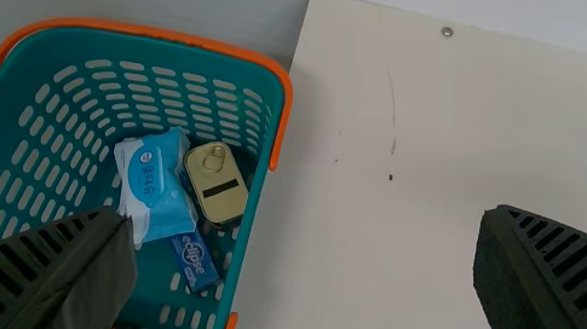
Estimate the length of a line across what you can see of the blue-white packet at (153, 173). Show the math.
Real size ≈ 12.7 cm
Edge pixels: (150, 134), (159, 237)
Apparent size = √((159 − 150)² + (237 − 134)²) = 103 px
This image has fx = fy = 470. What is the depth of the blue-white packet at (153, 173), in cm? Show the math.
Depth = focal length × real size / apparent size = 470 × 12.7 / 103 = 58.0 cm
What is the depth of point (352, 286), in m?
0.438
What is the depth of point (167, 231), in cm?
54.4
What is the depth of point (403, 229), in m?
0.466
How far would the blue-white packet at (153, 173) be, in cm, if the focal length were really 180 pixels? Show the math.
Depth = focal length × real size / apparent size = 180 × 12.7 / 103 = 22.2 cm
